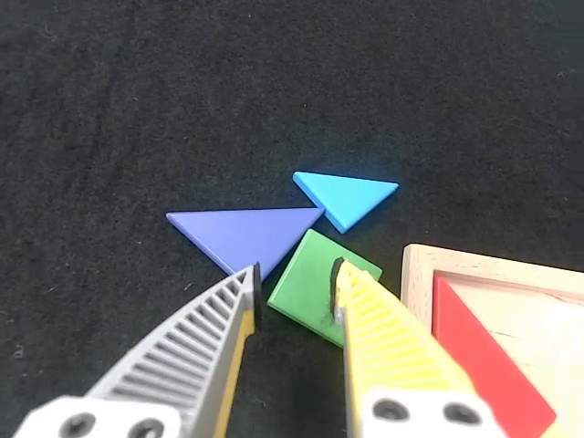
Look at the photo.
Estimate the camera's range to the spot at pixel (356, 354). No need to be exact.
0.10 metres
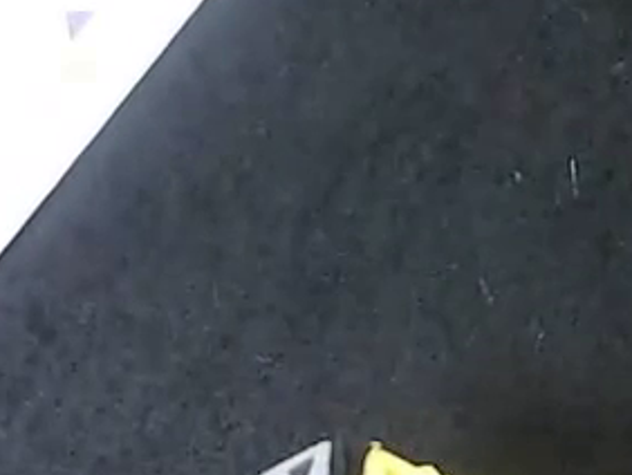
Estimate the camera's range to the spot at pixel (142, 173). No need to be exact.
0.16 metres
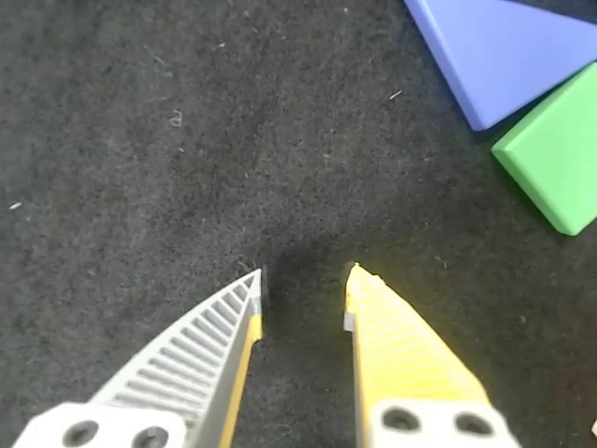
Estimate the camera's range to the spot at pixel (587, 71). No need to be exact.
0.12 metres
